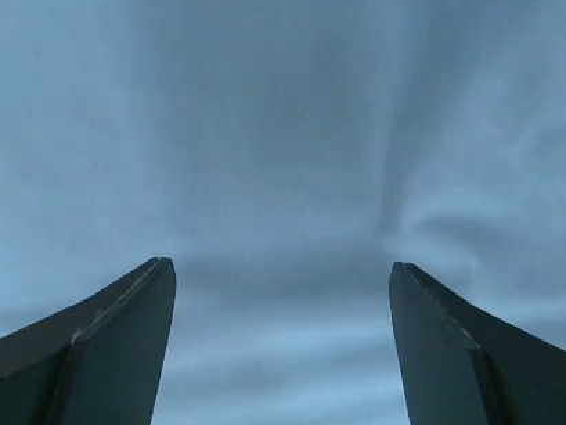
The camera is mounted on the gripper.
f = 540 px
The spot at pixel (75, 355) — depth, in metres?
0.083 metres
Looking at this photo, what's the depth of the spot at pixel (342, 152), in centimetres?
18.5 centimetres
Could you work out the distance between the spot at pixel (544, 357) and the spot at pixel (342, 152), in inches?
4.5 inches
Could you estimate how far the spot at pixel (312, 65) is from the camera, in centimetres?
17.5 centimetres
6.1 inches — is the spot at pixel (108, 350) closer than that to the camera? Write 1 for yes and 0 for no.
1
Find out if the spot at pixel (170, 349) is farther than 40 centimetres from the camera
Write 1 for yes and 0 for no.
0
